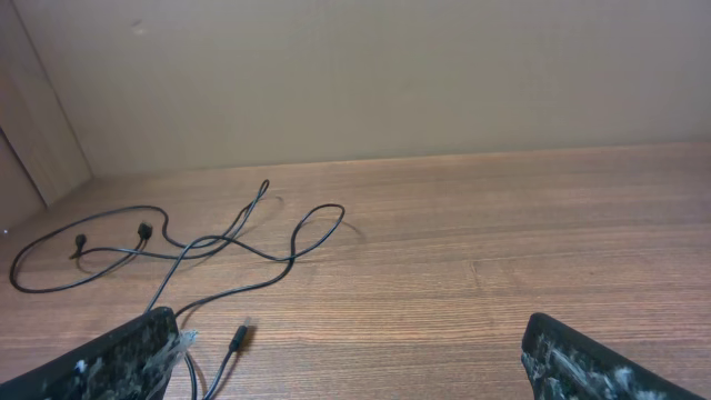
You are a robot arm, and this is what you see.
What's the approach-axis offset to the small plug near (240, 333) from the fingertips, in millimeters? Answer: 157 mm
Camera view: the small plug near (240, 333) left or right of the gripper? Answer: left
